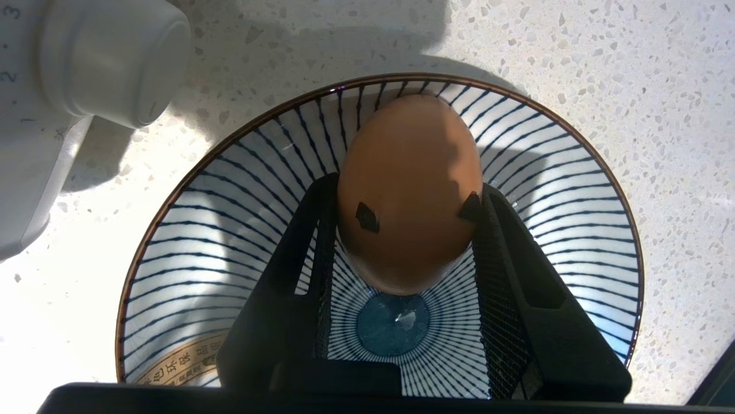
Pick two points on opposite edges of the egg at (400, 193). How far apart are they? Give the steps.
Actual span ≈ 4.1 cm
Opposite edges: (337, 185), (479, 204)
Span in pixels = √((479 - 337)² + (204 - 185)²) = 143 px
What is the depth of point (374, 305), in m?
0.153
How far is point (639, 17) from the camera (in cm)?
14.7
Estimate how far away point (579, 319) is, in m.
0.075
